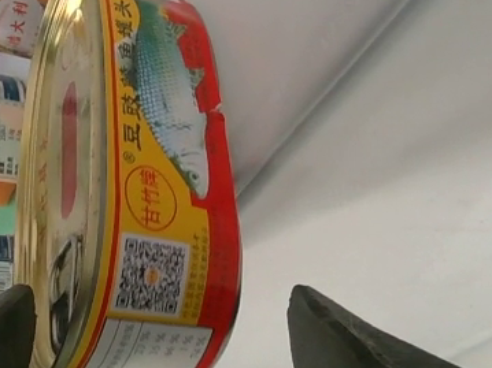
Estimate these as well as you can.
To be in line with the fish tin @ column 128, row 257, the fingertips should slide 0.7 centimetres to the left.
